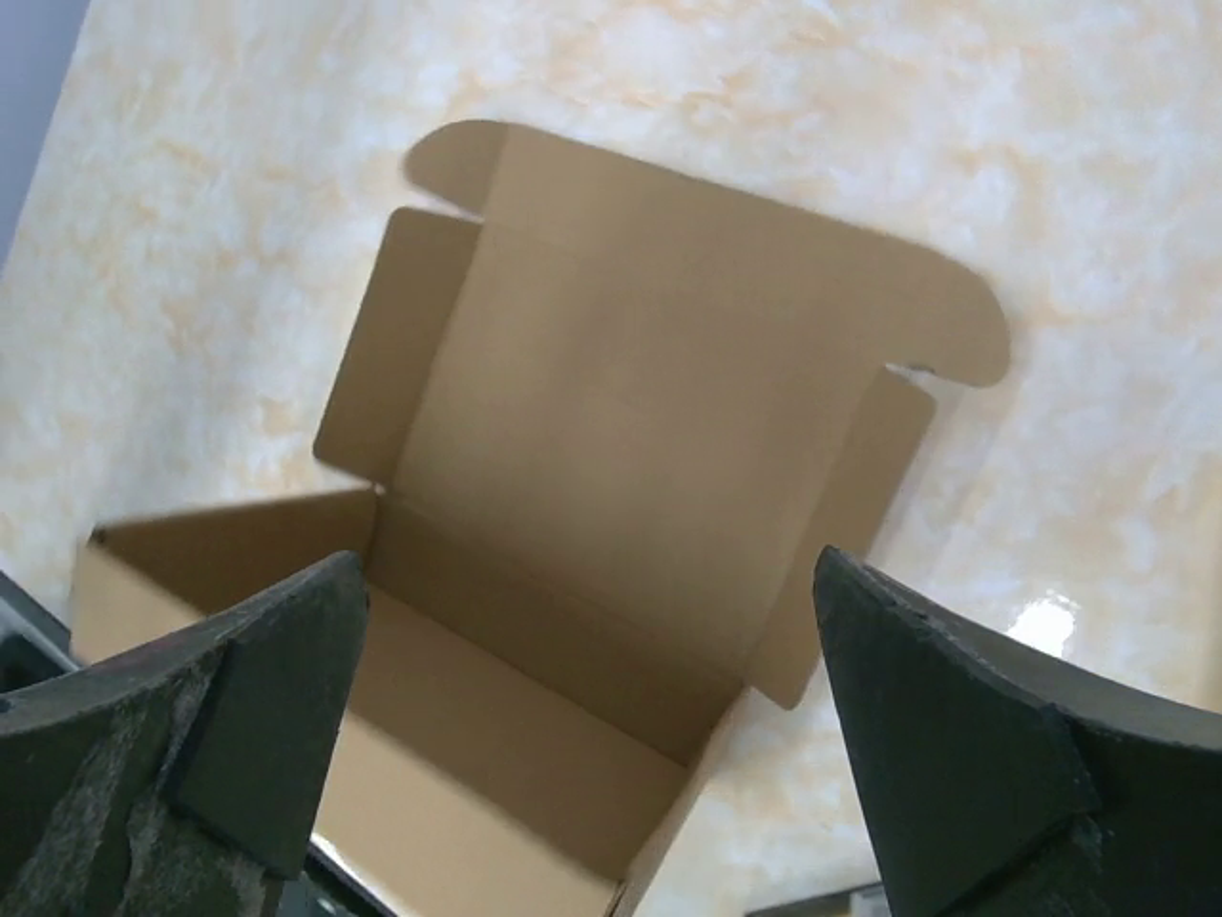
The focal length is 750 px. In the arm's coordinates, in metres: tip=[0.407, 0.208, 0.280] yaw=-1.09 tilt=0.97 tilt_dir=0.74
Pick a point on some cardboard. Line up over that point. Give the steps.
Cardboard: pixel (617, 402)
Where the gripper would land: (772, 529)
Error right in the picture ≈ -0.086 m
Error up in the picture ≈ 0.071 m
Picture right, in the arm's axes = (cos(yaw), sin(yaw)) = (cos(-1.09), sin(-1.09)) = (0.462, -0.887)
Picture up, in the arm's axes = (-sin(yaw), cos(yaw)) = (0.887, 0.462)
Move = error right * picture right + error up * picture up = -0.086 * (0.462, -0.887) + 0.071 * (0.887, 0.462) = (0.023, 0.109) m
Target = tip + move = (0.407, 0.208) + (0.023, 0.109) = (0.430, 0.317) m
Distance to move = sqrt(0.023^2 + 0.109^2) = 0.111 m
Lined up already (within 0.02 m)? 0.111 >= 0.02, so no
